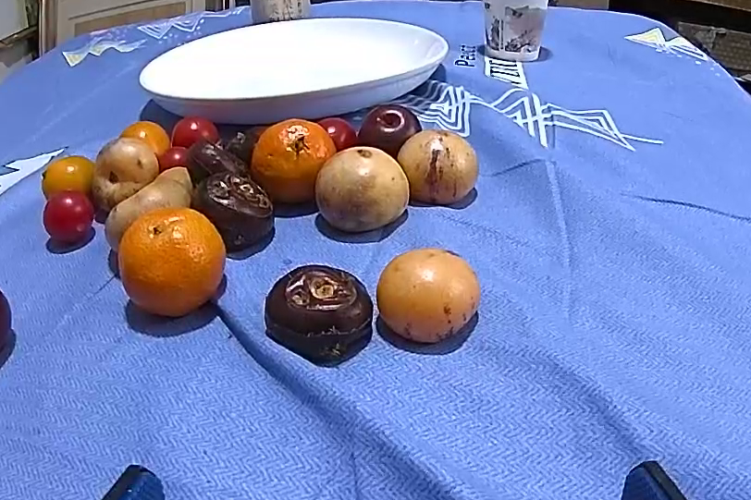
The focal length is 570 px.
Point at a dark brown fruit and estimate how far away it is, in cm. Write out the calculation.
Location: (317, 310)
Opposite edges: (264, 313), (372, 313)
Apparent size = 372 − 264 = 108 px
Actual size ≈ 4.0 cm
Distance = focal length × actual size / apparent size = 570 × 4.0 / 108 = 21.1 cm
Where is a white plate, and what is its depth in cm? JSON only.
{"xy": [312, 68], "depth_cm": 47.9}
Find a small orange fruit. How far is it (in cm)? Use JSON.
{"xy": [173, 251], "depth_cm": 21.5}
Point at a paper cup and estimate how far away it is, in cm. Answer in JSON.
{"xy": [518, 1], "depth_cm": 47.1}
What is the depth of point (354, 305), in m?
0.213
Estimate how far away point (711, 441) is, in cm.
17.4
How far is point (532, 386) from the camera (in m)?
0.200
